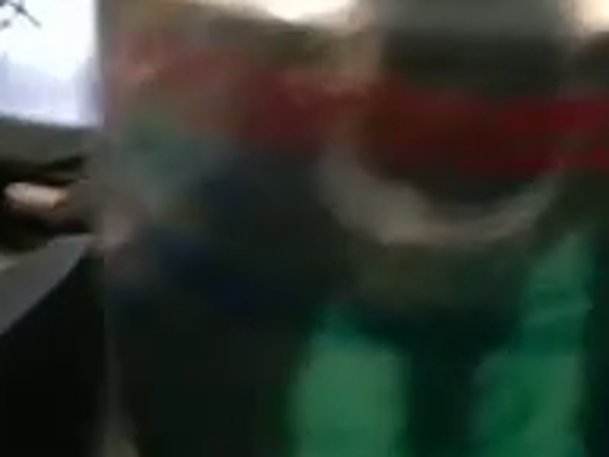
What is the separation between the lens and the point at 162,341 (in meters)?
0.08

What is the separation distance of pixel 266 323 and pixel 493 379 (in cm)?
1.6

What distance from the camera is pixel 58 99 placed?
313.1 centimetres

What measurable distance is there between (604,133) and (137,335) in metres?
0.04

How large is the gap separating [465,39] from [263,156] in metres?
0.01

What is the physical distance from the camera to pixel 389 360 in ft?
0.24

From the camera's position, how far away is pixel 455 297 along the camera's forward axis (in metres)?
0.07

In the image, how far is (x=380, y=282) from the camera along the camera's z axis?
0.07m

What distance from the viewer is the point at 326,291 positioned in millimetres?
71

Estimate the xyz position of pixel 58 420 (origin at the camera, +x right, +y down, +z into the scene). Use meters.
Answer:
(-0.022, 0.017, 0.096)

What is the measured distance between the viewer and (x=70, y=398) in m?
0.10

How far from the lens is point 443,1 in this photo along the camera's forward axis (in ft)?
0.20

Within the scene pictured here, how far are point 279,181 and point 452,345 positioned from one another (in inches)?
0.65

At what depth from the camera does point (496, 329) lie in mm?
71

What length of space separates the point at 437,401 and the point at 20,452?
0.120 ft

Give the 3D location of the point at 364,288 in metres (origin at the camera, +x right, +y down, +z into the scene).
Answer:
(0.004, 0.004, 0.070)

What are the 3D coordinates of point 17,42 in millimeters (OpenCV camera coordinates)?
(-1022, -665, 3593)
